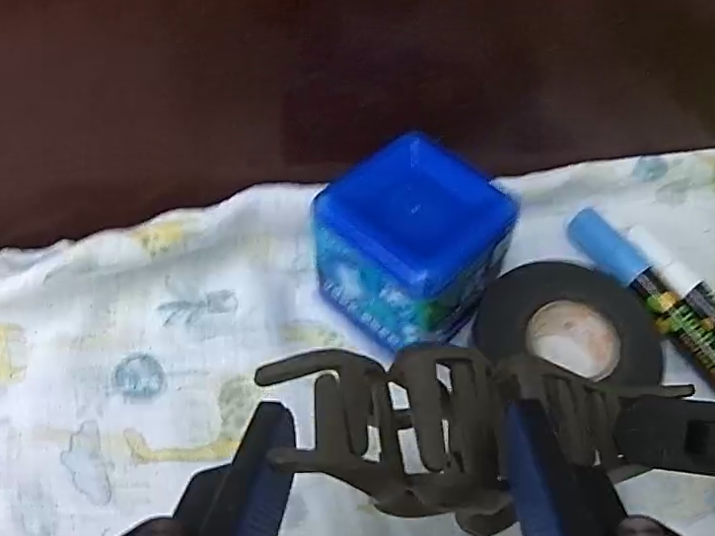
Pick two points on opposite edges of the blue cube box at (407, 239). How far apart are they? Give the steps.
Physical span ≈ 7.0 cm
Edges: (343, 316), (469, 166)
Apparent span = √((469 − 343)² + (316 − 166)²) = 196 px
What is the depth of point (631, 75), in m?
0.241
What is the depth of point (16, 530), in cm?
16.1
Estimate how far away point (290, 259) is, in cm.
24.1
